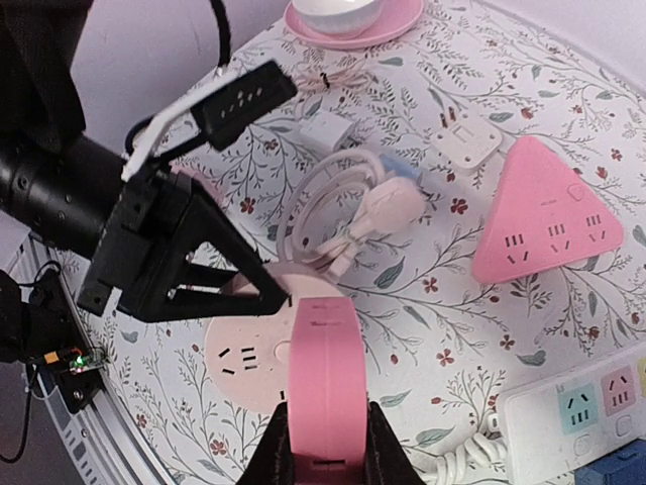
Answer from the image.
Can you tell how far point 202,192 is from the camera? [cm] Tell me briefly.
I'd say 16.0 cm.

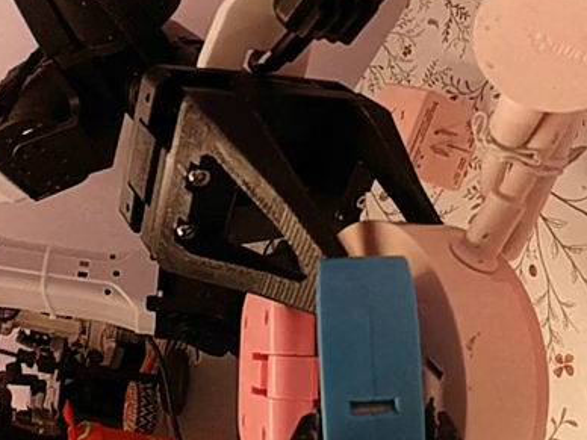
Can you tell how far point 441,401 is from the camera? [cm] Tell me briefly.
I'd say 10.7 cm.

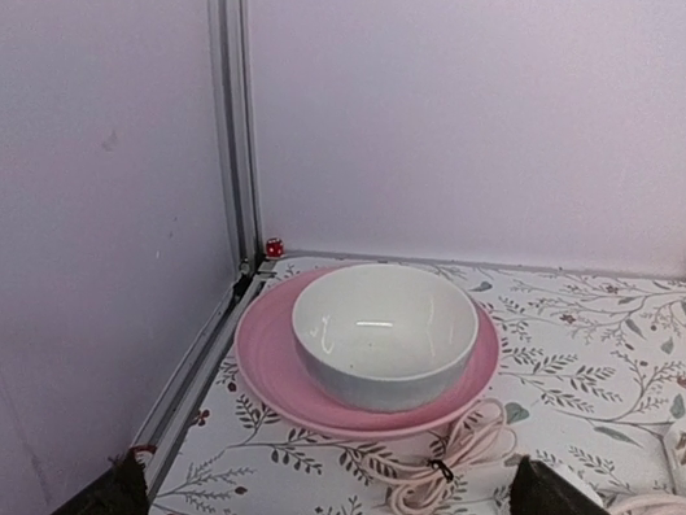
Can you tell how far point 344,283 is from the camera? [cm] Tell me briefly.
I'd say 31.2 cm.

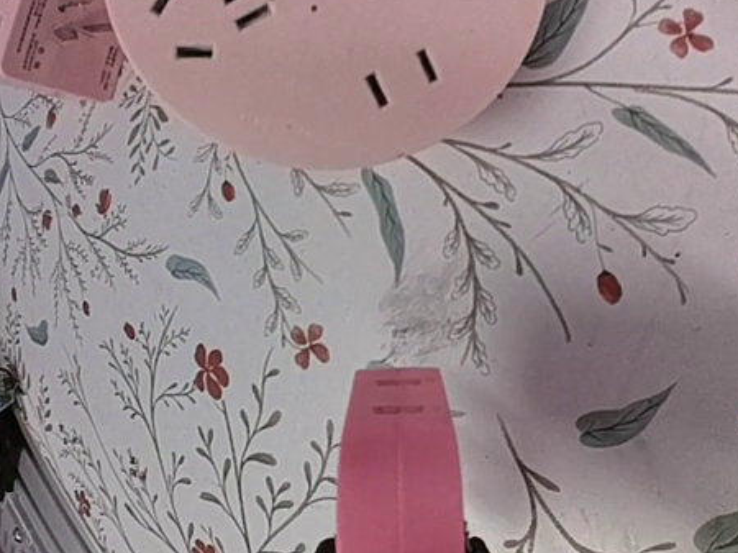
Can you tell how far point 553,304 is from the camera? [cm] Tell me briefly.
I'd say 13.5 cm.

